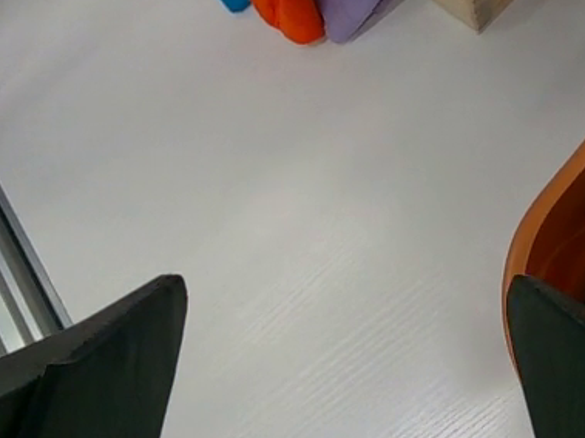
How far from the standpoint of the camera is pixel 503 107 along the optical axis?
426 millimetres

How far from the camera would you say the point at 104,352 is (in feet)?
0.345

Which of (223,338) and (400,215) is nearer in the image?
(400,215)

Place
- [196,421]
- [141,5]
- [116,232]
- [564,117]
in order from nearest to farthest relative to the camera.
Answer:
[564,117] → [196,421] → [116,232] → [141,5]

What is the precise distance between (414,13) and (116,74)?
0.286m

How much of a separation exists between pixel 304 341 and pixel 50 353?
362 mm

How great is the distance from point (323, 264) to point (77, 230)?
24.1cm

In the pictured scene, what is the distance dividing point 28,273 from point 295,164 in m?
0.281

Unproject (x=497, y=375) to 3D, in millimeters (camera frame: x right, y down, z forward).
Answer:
(136, 104, 391)

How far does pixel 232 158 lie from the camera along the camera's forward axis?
0.511 metres

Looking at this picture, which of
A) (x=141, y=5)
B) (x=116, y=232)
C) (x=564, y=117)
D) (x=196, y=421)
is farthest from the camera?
(x=141, y=5)

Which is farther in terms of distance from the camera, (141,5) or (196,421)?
(141,5)

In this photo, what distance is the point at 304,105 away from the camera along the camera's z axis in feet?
1.620

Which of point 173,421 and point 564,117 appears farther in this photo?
point 173,421

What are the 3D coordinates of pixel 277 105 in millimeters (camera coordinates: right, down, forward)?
(-12, -94, 505)

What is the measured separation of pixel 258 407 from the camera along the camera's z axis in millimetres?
455

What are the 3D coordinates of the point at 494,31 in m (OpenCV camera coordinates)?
(0.152, -0.142, 0.441)

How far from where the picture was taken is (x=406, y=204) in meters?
0.441

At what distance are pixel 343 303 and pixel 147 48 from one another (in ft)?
1.015

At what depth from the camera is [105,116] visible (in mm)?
579

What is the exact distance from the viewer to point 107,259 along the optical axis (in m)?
0.542

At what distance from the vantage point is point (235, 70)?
0.530 m

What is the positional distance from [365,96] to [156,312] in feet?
1.217
